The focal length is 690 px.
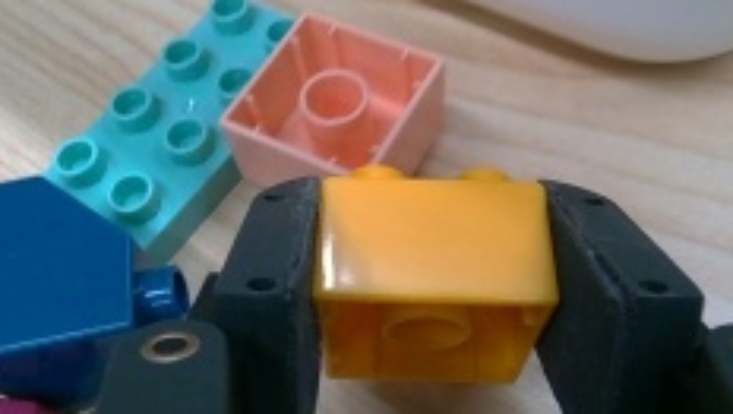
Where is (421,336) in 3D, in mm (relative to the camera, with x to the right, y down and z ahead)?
(7, 17, 91)

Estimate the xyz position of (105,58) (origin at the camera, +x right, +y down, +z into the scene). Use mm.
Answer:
(-65, -37, 172)

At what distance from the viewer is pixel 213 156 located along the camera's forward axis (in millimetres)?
141

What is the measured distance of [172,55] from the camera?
0.502 feet

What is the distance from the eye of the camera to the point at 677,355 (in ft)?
0.235

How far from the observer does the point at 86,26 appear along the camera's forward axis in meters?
0.178

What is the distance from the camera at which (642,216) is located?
13.6cm

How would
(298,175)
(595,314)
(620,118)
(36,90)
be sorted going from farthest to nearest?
(36,90), (620,118), (298,175), (595,314)

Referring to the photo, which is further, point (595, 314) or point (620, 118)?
point (620, 118)

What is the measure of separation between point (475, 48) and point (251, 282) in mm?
105

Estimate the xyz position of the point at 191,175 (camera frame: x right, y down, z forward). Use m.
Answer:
(-0.035, -0.006, 0.139)

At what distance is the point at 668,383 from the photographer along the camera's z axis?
0.073 metres

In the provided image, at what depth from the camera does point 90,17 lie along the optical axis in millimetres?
180

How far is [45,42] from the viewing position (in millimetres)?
176

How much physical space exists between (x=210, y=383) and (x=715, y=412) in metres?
0.048

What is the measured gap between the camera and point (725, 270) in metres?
0.129

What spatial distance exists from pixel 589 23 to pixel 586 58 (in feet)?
0.055

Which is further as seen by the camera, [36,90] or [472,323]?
[36,90]

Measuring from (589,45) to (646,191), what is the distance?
0.111 ft

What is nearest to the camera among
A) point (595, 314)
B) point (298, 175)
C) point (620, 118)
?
point (595, 314)

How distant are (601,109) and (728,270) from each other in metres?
0.043

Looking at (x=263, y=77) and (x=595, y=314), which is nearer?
(x=595, y=314)
